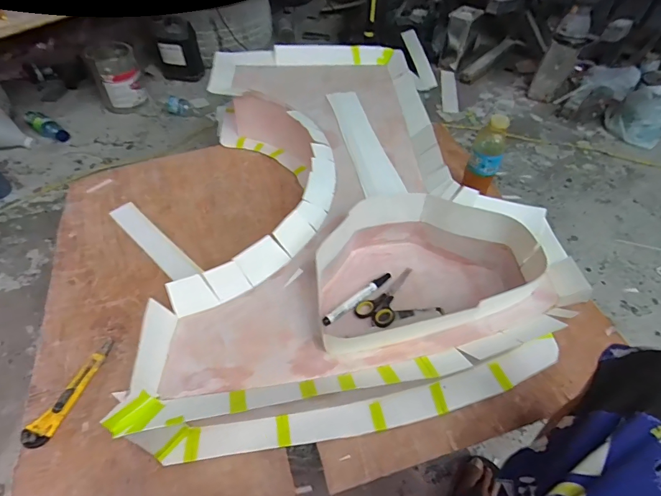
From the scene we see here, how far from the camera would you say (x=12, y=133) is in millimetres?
1339

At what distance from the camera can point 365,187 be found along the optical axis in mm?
689

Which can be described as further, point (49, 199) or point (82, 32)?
point (82, 32)

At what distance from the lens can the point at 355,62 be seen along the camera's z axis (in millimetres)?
1006

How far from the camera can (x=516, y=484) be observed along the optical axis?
16.77 inches

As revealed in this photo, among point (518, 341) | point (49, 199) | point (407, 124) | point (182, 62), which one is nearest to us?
point (518, 341)

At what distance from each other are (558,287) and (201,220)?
0.68 metres

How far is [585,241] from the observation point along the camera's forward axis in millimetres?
1097

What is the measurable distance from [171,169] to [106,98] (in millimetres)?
858

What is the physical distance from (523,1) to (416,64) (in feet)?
1.83

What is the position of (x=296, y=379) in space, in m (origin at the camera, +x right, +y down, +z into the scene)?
(-0.041, 0.159, 0.454)

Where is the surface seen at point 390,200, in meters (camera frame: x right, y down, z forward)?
(0.096, -0.077, 0.602)

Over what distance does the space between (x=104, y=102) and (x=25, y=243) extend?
70.1 centimetres

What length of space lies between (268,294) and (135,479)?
29.7 centimetres

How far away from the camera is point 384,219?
2.022 ft

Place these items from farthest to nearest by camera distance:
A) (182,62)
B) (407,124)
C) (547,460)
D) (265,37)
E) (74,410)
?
1. (265,37)
2. (182,62)
3. (407,124)
4. (74,410)
5. (547,460)

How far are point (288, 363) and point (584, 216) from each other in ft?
3.70

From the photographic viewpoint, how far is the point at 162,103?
1.50m

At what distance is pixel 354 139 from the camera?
0.77 metres

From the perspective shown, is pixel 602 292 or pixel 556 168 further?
pixel 556 168

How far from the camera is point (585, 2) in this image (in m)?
1.38

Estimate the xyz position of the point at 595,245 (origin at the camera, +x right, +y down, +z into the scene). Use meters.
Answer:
(0.780, -0.007, 1.091)

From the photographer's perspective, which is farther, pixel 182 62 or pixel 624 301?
pixel 182 62
